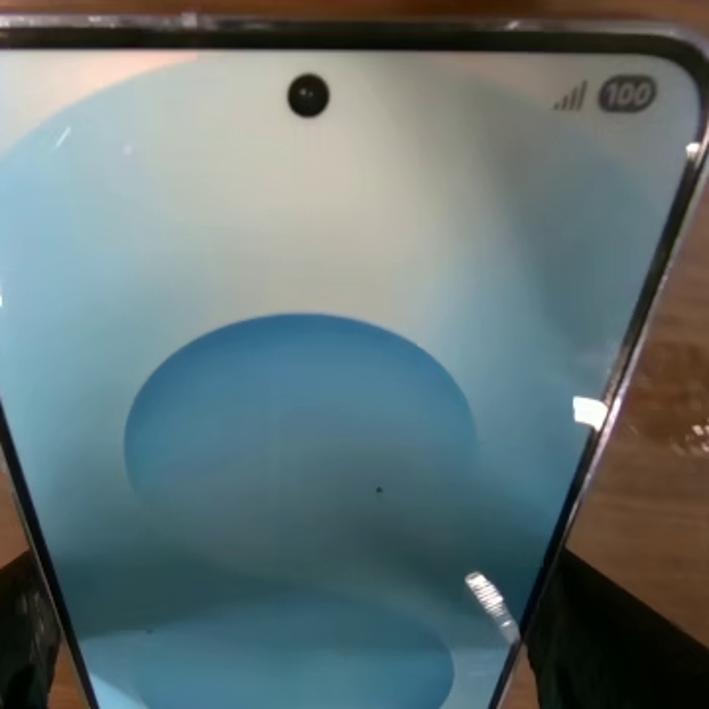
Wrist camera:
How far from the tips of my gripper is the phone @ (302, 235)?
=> The phone @ (302, 235) is 5.7 centimeters away.
